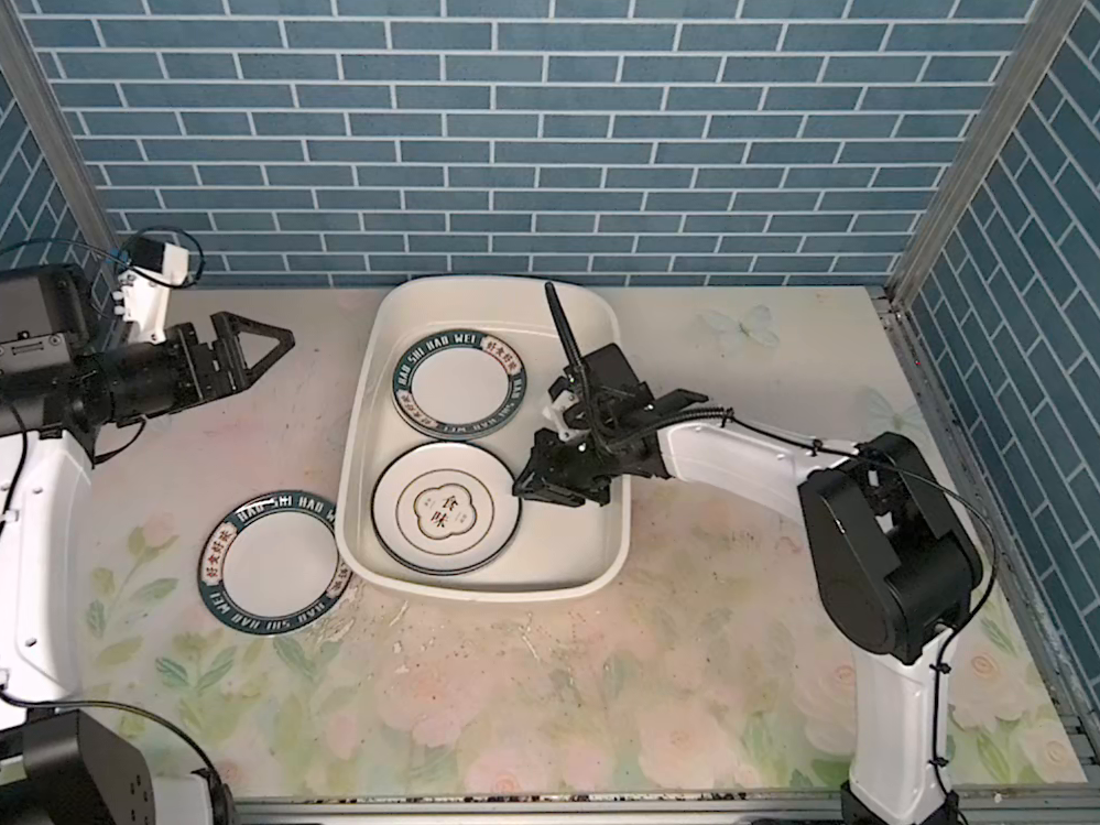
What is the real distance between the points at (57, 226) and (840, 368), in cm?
109.9
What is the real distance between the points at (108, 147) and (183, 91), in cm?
14.6
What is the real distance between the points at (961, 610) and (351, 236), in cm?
89.9
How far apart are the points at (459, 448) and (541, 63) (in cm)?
48.3
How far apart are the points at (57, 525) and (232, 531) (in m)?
0.497
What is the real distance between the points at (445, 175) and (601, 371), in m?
0.444
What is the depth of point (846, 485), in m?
0.548
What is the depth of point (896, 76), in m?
1.003
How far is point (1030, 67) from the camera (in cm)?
97.1
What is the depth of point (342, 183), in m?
1.123
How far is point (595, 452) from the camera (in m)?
0.837
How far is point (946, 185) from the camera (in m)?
1.126
